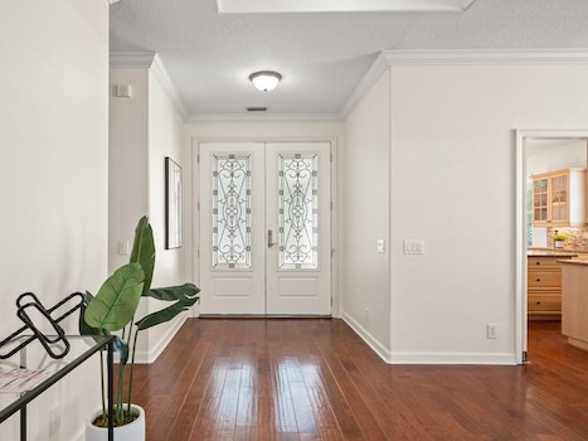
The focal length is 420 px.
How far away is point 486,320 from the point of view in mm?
4025

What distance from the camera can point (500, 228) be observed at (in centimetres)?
404

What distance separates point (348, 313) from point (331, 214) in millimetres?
1365

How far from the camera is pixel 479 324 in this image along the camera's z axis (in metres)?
4.02

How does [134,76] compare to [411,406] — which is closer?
[411,406]

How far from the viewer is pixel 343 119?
6.01m

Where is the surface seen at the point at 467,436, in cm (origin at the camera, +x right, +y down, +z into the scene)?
(102, 128, 257)

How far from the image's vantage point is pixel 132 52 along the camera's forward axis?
3.75m

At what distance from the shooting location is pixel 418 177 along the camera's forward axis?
159 inches

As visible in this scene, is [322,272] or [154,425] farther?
[322,272]

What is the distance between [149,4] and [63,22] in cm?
104

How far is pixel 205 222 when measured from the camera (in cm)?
587

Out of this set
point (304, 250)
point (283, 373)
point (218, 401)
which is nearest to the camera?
point (218, 401)

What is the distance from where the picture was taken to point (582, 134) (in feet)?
13.6

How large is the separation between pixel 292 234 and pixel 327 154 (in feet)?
4.04

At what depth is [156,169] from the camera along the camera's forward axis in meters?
4.17

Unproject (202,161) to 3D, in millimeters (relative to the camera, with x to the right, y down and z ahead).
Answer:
(-1299, -819, 5890)

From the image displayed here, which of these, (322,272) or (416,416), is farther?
(322,272)

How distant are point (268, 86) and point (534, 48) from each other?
2.39 meters

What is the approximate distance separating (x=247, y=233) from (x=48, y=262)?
4.08 m

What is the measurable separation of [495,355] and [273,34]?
11.3 feet

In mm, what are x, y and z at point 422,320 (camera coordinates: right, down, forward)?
(1167, 924, 4002)

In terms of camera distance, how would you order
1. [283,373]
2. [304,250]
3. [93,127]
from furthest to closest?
[304,250] → [283,373] → [93,127]
